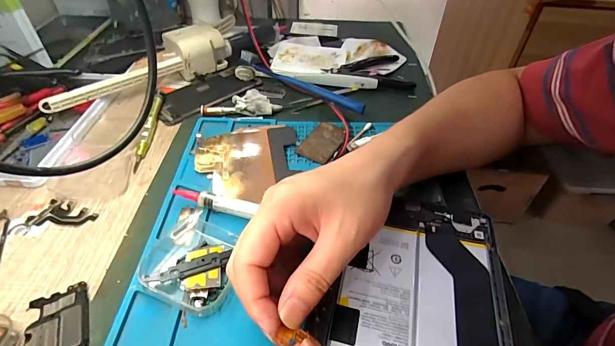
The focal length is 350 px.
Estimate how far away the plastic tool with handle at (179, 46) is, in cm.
44.1
